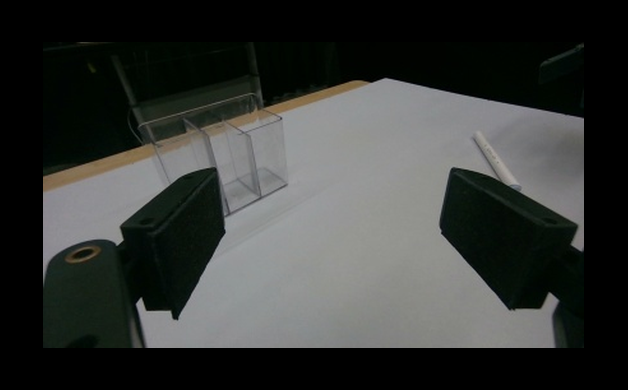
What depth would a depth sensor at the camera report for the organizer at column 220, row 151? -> around 27.0 cm
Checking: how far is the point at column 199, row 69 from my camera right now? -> around 201.3 cm
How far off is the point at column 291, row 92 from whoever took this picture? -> around 274.4 cm
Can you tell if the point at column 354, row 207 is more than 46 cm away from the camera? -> no
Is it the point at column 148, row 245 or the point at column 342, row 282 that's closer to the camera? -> the point at column 148, row 245
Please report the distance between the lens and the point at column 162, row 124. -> around 27.4 cm
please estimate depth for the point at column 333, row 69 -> around 160.1 cm
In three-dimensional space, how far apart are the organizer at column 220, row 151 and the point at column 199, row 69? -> around 208.8 cm
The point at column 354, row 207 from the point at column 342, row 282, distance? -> around 10.2 cm
